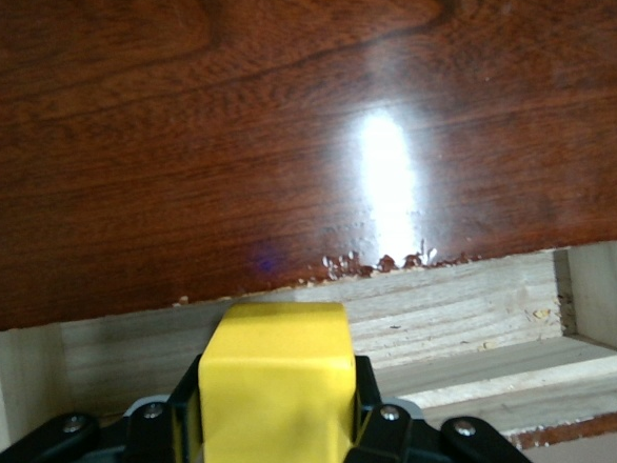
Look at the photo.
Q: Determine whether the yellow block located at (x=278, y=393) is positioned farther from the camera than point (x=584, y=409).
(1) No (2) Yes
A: 1
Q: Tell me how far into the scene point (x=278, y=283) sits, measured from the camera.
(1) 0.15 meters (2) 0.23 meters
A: 1
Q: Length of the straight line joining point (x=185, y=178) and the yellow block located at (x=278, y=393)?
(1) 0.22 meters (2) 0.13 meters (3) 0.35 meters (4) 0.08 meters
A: 4
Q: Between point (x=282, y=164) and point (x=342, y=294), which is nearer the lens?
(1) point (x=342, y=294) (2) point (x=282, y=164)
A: 2
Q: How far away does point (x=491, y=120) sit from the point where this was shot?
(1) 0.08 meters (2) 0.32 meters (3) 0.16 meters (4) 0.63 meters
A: 3
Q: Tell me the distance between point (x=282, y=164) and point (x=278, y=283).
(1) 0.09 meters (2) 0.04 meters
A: 2
